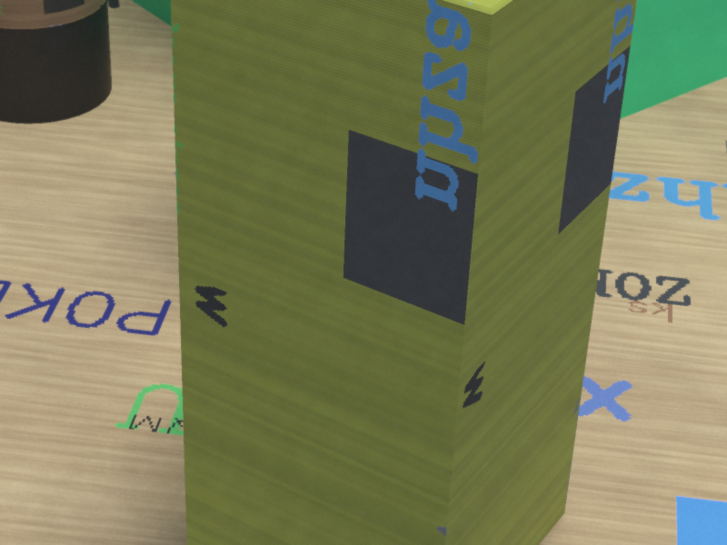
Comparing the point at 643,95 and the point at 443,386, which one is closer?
the point at 443,386

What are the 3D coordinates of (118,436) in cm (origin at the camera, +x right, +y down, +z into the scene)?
(-7.2, 4.8, 48.5)

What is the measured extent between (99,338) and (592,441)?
15.8cm

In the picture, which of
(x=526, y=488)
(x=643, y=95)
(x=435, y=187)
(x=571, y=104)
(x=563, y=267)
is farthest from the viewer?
(x=643, y=95)

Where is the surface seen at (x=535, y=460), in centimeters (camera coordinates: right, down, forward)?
(4.4, 4.8, 42.5)

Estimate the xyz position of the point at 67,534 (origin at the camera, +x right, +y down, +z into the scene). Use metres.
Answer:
(-0.080, 0.071, 0.449)

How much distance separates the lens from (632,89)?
65.4cm

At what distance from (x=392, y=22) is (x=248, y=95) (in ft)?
0.14

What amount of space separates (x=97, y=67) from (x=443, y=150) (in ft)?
1.10

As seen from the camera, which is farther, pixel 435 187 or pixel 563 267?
pixel 563 267

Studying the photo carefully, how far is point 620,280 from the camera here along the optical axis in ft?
1.85

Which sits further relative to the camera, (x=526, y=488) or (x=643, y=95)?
(x=643, y=95)

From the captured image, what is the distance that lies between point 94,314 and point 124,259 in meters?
0.03

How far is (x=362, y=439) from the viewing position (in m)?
0.39

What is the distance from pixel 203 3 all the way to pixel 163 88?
0.32 m

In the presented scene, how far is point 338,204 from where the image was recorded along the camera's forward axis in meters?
0.36

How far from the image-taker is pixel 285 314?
0.38 m

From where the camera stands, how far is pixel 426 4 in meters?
0.32

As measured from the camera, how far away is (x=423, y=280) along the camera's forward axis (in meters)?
0.35

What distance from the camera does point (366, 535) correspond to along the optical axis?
0.40m

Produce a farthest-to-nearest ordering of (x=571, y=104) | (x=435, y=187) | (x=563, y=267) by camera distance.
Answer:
(x=563, y=267) > (x=571, y=104) > (x=435, y=187)

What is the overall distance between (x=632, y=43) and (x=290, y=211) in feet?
1.02

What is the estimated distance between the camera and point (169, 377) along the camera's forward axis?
1.669 feet
